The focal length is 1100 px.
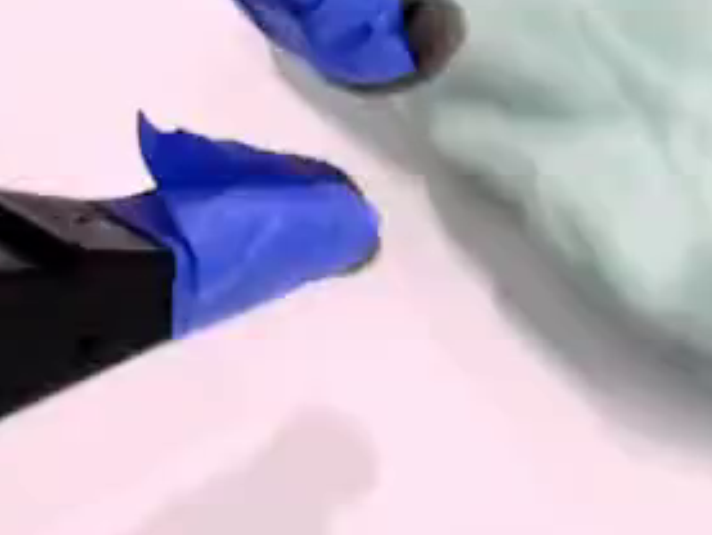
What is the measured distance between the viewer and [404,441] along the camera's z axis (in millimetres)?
153

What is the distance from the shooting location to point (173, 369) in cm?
17.5

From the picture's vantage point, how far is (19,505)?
15.9 centimetres

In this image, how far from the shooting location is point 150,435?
165 millimetres

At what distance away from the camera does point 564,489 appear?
0.140m

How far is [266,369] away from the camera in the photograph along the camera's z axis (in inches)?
6.75

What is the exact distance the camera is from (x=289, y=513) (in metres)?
0.147

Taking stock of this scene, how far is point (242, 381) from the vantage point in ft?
0.559
